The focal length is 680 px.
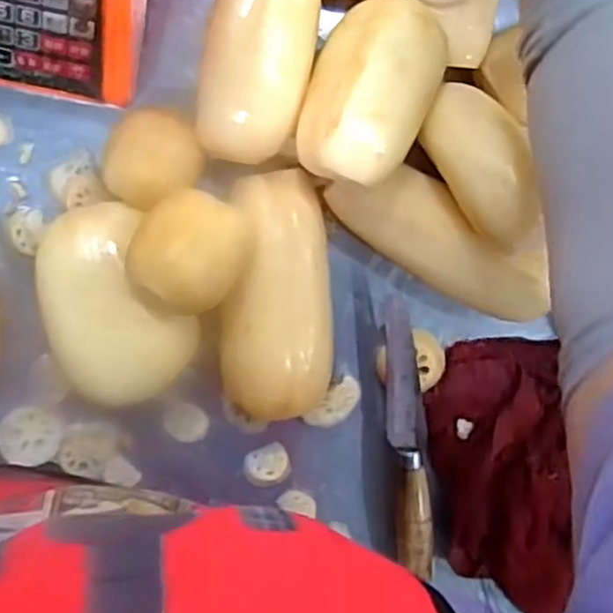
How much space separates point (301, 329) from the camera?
45.2 cm

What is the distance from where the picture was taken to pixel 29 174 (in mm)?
461

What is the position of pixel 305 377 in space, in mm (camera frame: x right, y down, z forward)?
(-1, 39, 462)

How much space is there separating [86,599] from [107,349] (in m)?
0.215

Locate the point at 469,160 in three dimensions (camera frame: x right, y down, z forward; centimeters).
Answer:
(9.9, -9.1, 40.9)

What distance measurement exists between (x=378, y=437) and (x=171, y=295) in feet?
0.720

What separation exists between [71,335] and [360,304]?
8.00 inches

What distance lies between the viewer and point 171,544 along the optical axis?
0.265 m

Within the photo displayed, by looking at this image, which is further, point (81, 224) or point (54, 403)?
point (54, 403)

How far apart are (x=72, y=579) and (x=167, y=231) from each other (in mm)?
199

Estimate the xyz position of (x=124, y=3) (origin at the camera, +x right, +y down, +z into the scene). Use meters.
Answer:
(-0.107, -0.178, 0.370)

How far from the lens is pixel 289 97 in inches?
15.94

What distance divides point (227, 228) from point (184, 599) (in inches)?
8.30

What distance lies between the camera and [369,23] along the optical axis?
0.398 metres

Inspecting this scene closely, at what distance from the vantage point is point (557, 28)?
324 mm

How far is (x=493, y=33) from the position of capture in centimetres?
45.1

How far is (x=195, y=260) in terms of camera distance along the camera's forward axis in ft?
1.290

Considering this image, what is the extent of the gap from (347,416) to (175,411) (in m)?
0.124

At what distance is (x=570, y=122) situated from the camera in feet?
1.064
